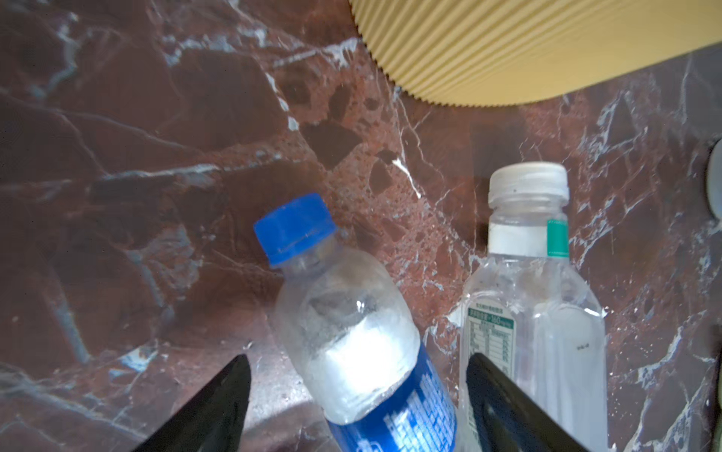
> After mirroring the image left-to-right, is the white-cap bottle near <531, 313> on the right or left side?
left
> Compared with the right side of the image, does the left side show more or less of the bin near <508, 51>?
less
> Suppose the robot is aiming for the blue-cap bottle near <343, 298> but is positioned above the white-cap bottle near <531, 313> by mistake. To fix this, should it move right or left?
left
